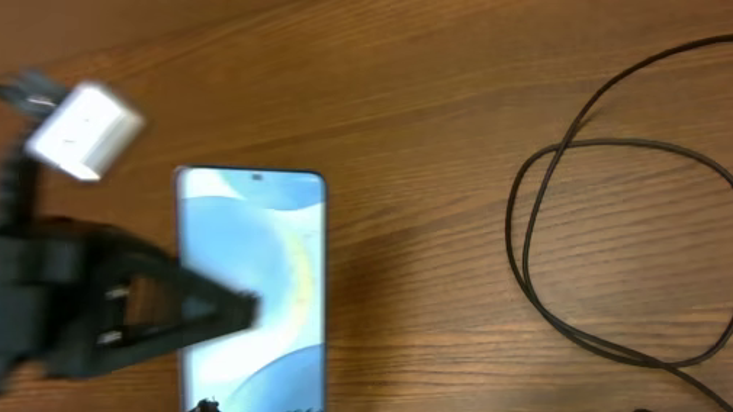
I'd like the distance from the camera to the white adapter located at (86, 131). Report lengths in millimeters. The depth is 193 mm.
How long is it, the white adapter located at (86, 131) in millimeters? 37 mm.
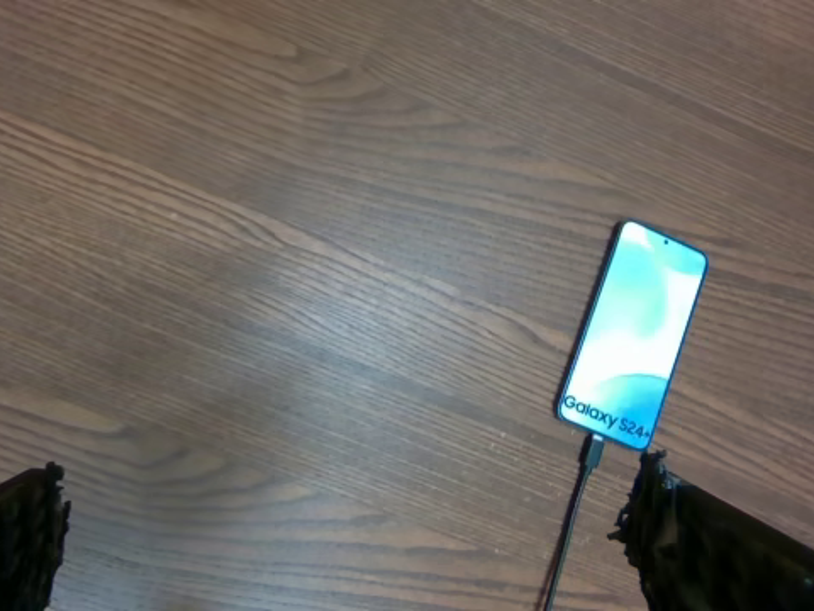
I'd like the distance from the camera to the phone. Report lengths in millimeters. The depth is 399 mm.
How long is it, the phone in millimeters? 155 mm.
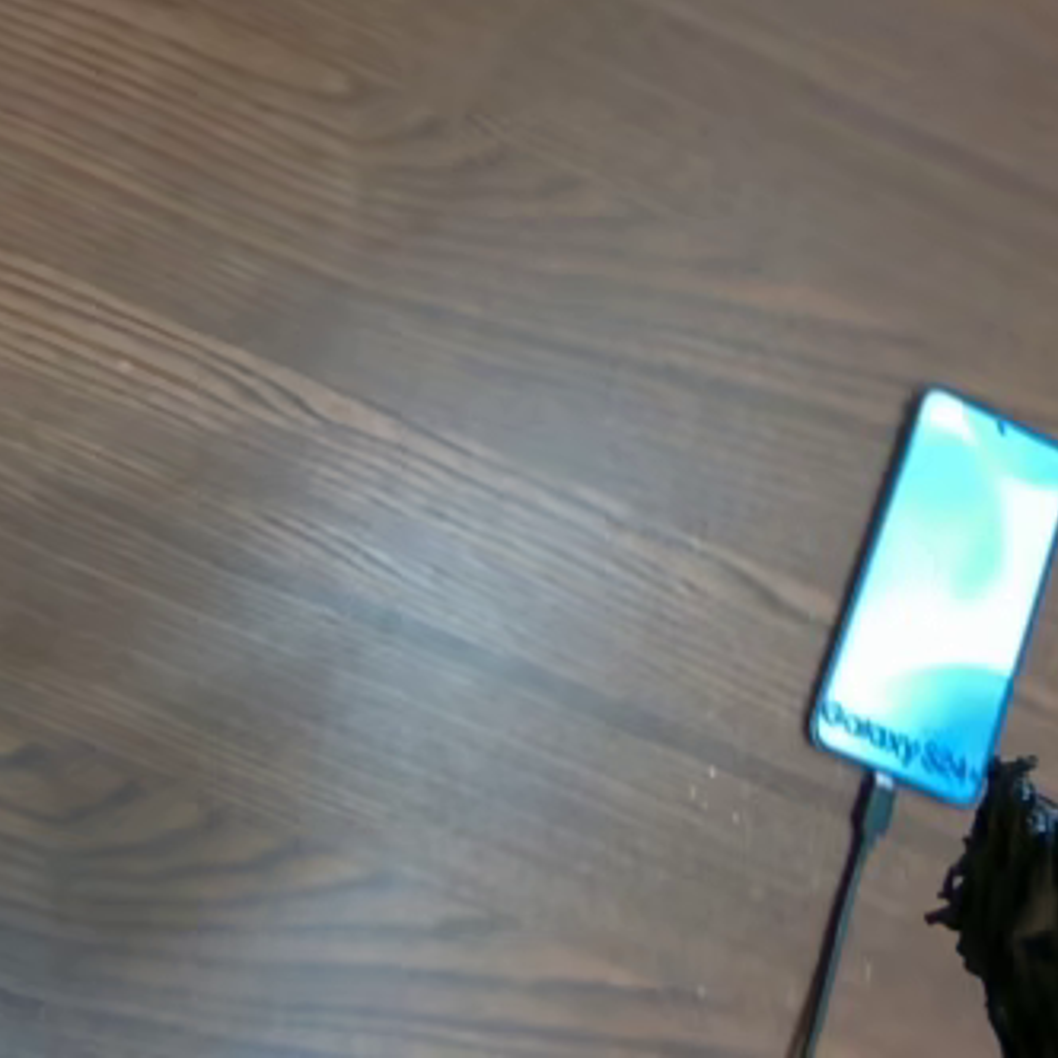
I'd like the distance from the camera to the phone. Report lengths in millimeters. The depth is 422 mm.
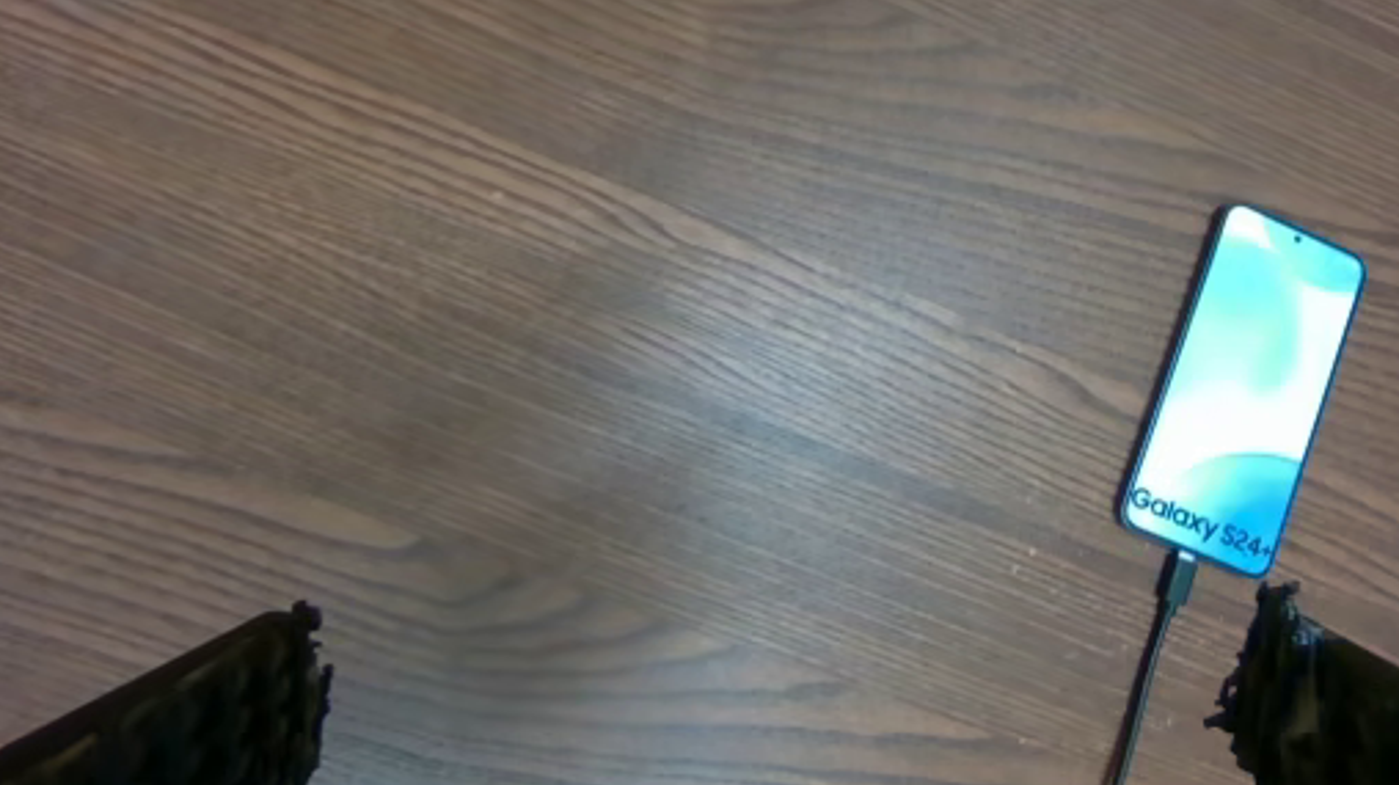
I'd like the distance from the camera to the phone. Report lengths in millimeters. The depth is 399 mm.
